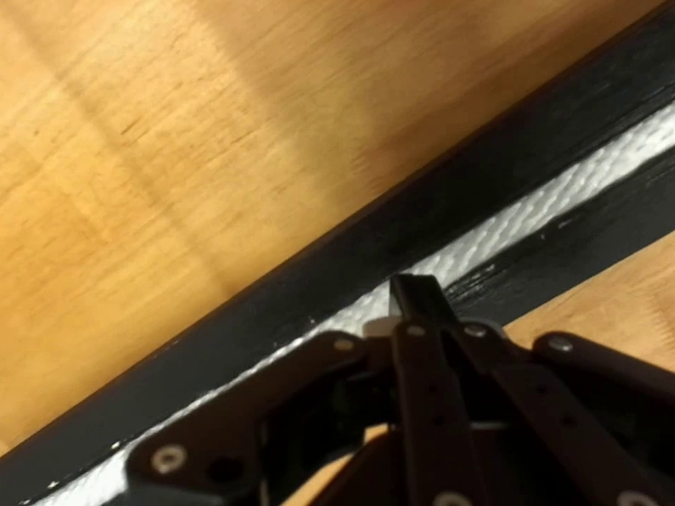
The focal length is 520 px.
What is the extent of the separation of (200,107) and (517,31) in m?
0.141

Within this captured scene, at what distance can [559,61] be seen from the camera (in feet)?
0.718

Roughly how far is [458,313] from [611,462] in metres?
0.124

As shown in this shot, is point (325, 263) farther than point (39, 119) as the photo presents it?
No

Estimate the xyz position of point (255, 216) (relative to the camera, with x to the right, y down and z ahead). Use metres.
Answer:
(-0.040, -0.018, 0.251)

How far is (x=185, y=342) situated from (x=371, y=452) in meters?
0.140

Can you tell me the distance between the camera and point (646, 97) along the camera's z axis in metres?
0.170

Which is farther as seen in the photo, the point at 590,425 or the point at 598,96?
the point at 598,96

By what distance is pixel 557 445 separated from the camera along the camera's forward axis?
3.24 inches

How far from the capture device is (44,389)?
29.5 centimetres

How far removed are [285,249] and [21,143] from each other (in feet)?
0.455

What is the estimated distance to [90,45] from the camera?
0.759 ft

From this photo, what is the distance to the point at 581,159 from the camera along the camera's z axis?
0.178 metres

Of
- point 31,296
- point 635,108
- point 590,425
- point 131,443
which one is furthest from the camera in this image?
point 31,296

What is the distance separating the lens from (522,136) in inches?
6.98

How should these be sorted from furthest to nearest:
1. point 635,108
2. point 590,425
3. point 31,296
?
point 31,296
point 635,108
point 590,425

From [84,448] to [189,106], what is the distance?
164mm

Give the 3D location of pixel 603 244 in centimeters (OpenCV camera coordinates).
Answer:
(9.5, -0.3, 18.6)

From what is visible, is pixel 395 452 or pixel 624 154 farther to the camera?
pixel 624 154

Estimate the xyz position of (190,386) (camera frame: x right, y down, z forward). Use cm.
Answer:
(-6.3, 5.7, 21.9)

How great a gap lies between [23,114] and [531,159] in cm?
22.9

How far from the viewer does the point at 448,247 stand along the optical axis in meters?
0.191

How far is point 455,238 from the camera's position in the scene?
190 millimetres
